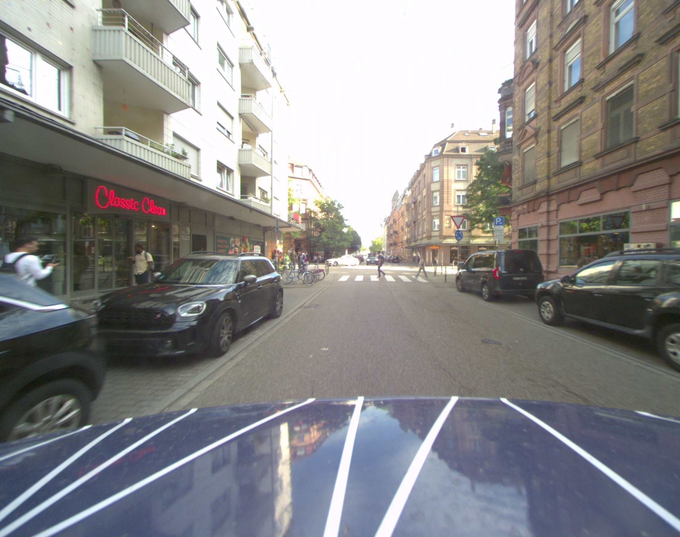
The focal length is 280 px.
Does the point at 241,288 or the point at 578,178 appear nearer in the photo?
the point at 241,288

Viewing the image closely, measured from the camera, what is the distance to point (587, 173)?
10.3 m

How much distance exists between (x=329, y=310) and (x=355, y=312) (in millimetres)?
924

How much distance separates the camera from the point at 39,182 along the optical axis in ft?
22.3

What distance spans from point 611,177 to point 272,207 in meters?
18.5

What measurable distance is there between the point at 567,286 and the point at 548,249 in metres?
9.26

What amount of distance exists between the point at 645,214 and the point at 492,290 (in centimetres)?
525

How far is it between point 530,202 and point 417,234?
113ft

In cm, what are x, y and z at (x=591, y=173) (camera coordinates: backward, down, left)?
(-1019, -379, -1004)

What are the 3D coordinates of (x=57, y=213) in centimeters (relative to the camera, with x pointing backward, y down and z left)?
(-718, -133, 673)

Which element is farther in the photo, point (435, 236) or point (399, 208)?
point (399, 208)

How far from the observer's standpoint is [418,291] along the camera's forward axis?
12.8m

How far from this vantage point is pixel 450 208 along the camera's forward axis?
1462 inches

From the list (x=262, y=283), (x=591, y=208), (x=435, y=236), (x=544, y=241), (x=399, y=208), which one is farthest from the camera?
(x=399, y=208)

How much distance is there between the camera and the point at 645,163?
783 centimetres

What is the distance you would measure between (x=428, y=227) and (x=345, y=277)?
23.6 metres

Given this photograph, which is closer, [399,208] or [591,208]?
[591,208]

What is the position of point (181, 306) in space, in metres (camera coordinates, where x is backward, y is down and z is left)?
(-4.21, 0.55, 2.25)

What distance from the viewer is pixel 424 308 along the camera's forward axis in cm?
878

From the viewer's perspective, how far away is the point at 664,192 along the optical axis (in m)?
7.50

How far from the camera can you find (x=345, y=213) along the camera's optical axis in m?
46.5

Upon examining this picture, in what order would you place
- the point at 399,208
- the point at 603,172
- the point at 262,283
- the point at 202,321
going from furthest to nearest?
the point at 399,208 > the point at 603,172 > the point at 262,283 > the point at 202,321

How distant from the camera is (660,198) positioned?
7.58 metres
